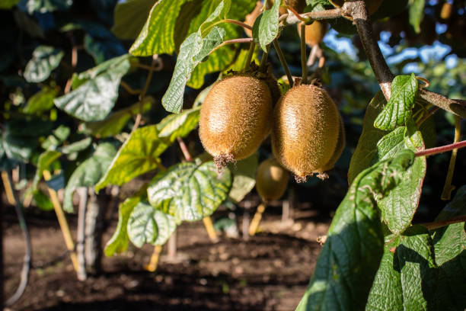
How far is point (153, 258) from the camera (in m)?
1.84
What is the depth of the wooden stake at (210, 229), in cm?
245.4
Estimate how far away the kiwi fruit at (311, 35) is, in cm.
50.3
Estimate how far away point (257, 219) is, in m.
2.68
